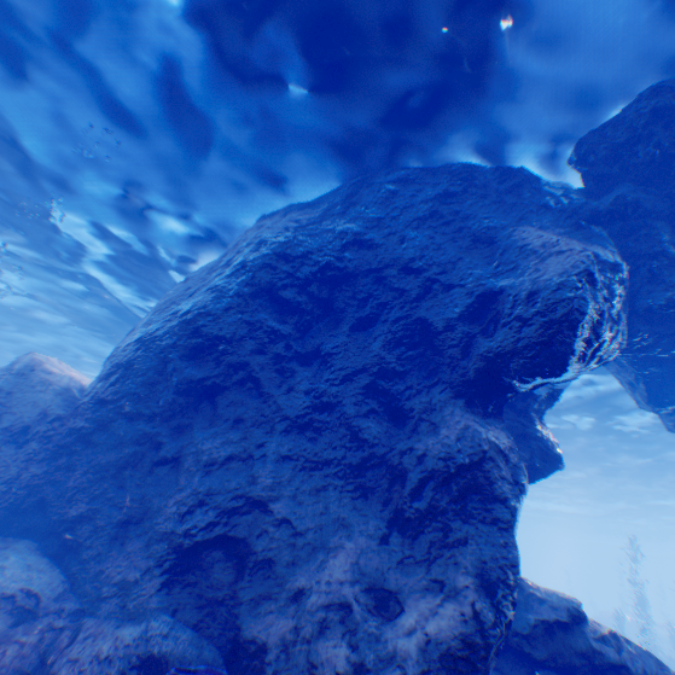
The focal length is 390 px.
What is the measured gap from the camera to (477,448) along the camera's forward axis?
585cm

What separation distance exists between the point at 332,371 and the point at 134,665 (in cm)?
505

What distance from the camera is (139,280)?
13417 millimetres

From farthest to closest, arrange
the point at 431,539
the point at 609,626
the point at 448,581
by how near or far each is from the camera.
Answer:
1. the point at 609,626
2. the point at 431,539
3. the point at 448,581

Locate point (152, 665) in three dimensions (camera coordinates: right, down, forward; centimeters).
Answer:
(-239, 424, 494)

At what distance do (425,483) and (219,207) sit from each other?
821 centimetres

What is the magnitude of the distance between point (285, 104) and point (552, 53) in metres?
4.60

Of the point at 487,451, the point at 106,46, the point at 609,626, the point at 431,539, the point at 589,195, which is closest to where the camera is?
the point at 431,539

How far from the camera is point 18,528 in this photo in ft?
23.1

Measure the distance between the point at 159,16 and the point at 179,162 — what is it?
2903 millimetres

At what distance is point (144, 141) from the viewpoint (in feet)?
28.0

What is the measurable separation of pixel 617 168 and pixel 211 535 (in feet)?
30.8

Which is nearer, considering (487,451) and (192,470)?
(487,451)

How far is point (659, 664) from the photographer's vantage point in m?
5.38

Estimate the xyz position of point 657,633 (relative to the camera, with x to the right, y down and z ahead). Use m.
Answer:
(25.47, 23.57, 31.27)

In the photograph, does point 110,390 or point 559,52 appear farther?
point 110,390

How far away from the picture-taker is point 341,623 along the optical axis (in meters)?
4.72

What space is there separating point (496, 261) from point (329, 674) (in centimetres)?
666

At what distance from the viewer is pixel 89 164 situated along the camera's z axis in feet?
30.4

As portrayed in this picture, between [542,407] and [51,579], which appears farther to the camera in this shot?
[542,407]

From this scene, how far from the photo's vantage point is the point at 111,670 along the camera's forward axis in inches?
190

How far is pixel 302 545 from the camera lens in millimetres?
5801

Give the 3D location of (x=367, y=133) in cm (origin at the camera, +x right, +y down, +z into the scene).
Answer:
(60, -409, 777)
